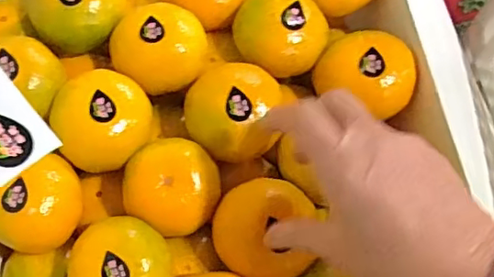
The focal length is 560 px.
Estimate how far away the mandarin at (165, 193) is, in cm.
38.2
